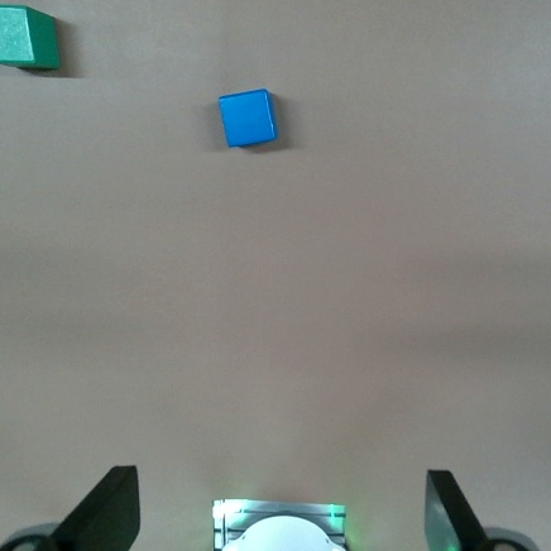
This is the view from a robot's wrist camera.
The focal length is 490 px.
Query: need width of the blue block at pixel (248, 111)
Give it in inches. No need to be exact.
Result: ~2 inches
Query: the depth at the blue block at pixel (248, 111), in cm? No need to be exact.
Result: ~49 centimeters
